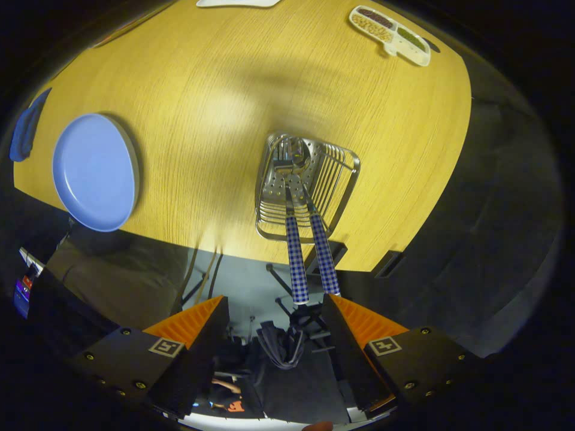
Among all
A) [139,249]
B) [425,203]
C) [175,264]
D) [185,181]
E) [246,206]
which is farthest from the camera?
[175,264]

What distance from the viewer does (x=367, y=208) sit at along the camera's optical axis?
359mm

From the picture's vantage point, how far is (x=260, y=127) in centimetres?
25.0

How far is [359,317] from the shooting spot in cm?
10.2

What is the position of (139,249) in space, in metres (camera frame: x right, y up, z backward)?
(-0.419, -0.108, -0.433)

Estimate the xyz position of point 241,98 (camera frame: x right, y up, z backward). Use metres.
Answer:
(-0.060, 0.187, -0.220)

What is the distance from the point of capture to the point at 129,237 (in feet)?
1.375

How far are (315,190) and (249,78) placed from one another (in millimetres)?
228

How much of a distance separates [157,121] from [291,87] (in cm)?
20.4

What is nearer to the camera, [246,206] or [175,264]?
[246,206]

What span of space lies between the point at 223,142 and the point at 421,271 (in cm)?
61.8

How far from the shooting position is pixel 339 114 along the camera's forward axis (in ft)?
0.820

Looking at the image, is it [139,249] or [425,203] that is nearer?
[425,203]

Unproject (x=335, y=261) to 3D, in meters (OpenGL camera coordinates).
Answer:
(0.109, -0.118, -0.424)

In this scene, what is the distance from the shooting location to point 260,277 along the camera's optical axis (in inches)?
59.72

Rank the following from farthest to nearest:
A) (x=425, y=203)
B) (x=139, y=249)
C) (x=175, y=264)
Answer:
(x=175, y=264)
(x=139, y=249)
(x=425, y=203)

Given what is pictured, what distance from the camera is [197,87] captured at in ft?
0.644

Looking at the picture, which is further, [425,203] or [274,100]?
[425,203]

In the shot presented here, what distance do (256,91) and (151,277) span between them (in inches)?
20.55

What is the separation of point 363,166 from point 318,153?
84 mm

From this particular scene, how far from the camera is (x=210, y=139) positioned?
0.249m

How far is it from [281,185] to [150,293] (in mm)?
420

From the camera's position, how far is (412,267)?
48.4 cm
